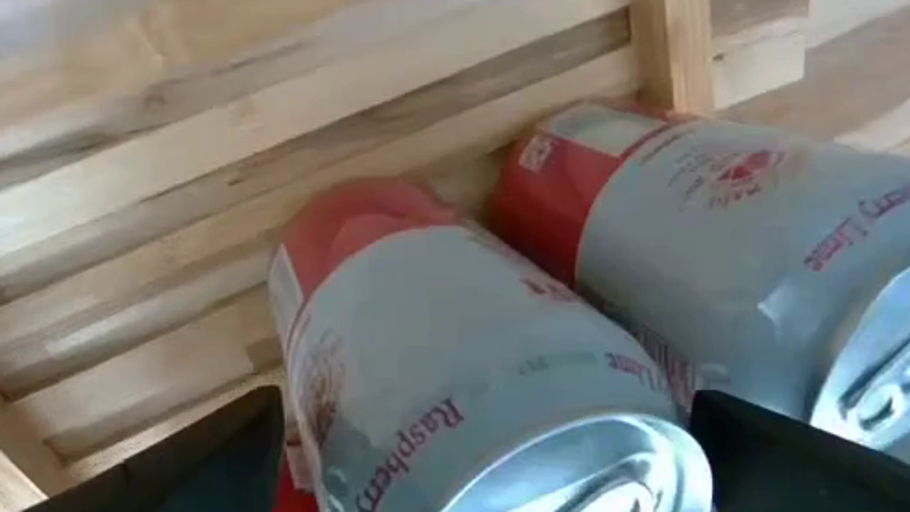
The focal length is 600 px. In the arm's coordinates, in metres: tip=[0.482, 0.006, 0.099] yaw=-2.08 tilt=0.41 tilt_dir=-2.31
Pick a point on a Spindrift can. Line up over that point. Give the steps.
Spindrift can: pixel (511, 472)
Going straight down, the gripper lands at: (504, 409)
Error right in the picture ~ -0.013 m
Error up in the picture ~ 0.009 m (measured parallel to the ground, though from here the point appears below the landing spot)
Picture right, in the arm's axes = (cos(yaw), sin(yaw)) = (cos(-2.08), sin(-2.08)) = (-0.487, -0.873)
Picture up, in the arm's axes = (-sin(yaw), cos(yaw)) = (0.873, -0.487)
Move = error right * picture right + error up * picture up = -0.013 * (-0.487, -0.873) + 0.009 * (0.873, -0.487) = (0.014, 0.007) m
Target = tip + move = (0.482, 0.006) + (0.014, 0.007) = (0.496, 0.013) m
Distance to move = sqrt(0.014**2 + 0.007**2) = 0.016 m
Lined up before the move (within 0.02 m)? 0.016 < 0.02, so yes
